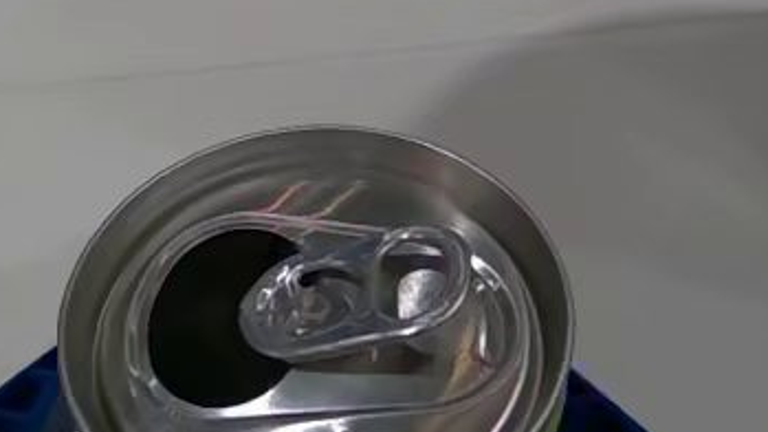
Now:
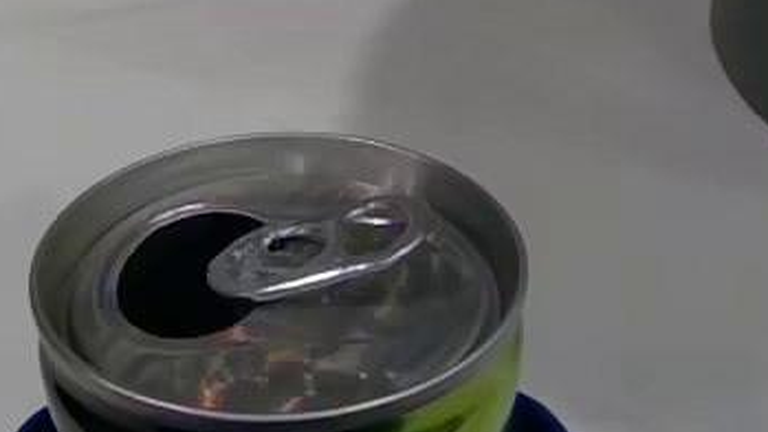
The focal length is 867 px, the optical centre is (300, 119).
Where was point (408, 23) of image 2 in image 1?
[458, 107]
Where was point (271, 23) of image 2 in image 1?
[303, 98]
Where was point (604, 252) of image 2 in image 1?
[686, 395]
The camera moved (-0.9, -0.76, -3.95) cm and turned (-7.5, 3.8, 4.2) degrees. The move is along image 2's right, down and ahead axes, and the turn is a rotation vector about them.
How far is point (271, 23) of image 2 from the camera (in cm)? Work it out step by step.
Match in image 1: (303, 98)
Lens distortion: small
Without the rotation = (303, 98) rotated by (7.5, -3.8, -4.2) degrees = (239, -15)
Disparity in y = -15 − 23 = -38 px
Pixels from centre = -15 − 119 = -134 px
Depth = (focal length × move down − pixels from centre × move ahead) ÷ disparity = (867 × (-0.76) − (-134) × (-3.95)) ÷ (-38) = (-658.92 − 529.3) ÷ (-38) = -1188.22 ÷ (-38) = 31.3 cm
